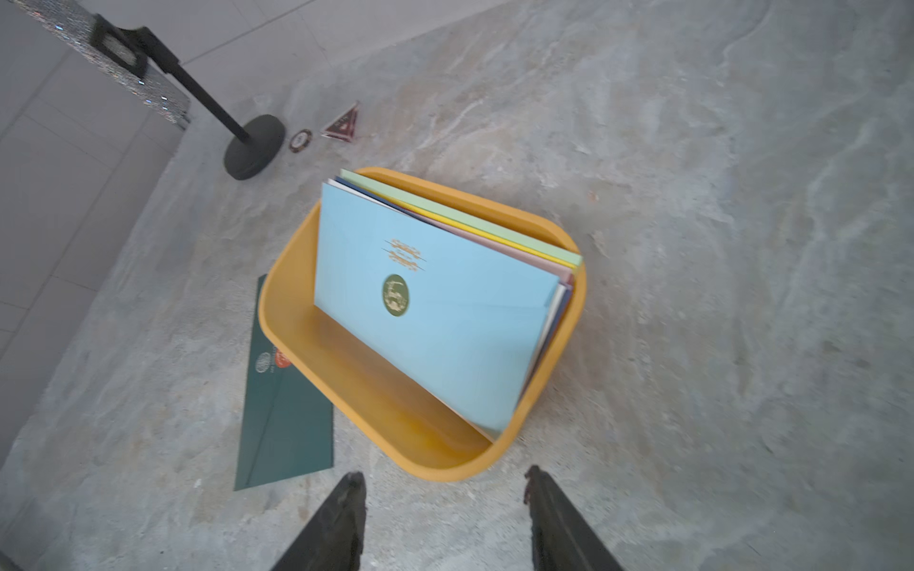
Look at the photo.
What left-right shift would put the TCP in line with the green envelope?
Around 150mm left.
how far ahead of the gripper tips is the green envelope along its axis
That'd be 161mm.
